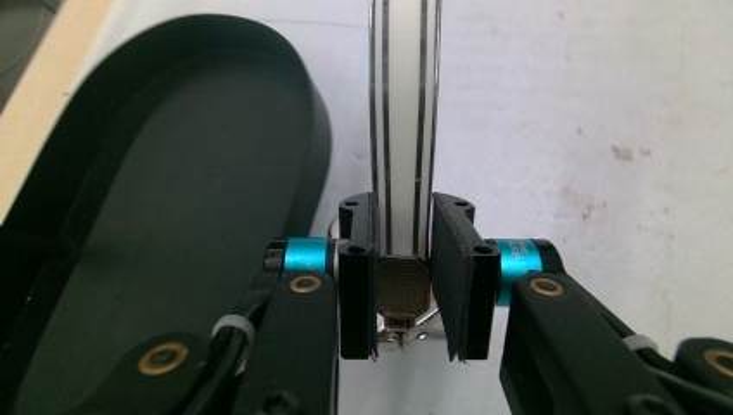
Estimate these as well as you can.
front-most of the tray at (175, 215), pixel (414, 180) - Pixel (414, 180)
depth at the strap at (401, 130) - 8.1 centimeters
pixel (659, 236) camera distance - 16.2 centimeters
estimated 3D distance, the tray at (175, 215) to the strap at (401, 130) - 17.5 centimeters
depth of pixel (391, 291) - 8.8 centimeters
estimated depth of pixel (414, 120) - 8.0 centimeters
